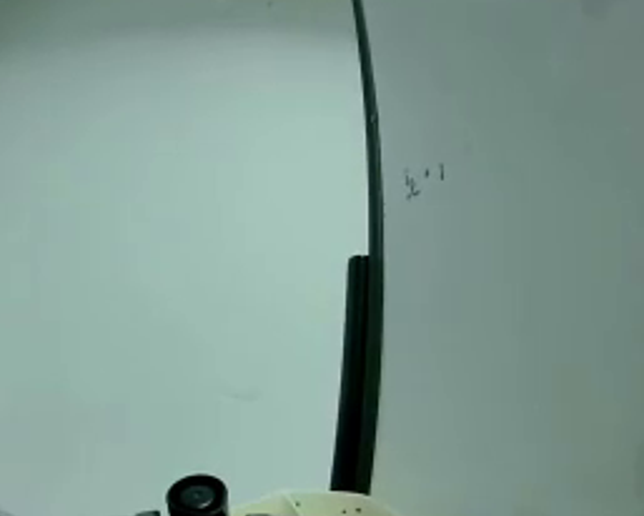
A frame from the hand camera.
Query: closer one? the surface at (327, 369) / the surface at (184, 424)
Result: surface at (184, 424)
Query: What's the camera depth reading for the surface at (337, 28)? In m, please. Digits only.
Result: 2.13
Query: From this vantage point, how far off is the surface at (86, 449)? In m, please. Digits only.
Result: 1.08
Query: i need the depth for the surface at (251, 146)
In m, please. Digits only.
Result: 1.69
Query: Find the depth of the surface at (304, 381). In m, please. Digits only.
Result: 1.38
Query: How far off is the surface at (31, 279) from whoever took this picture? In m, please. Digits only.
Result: 1.24
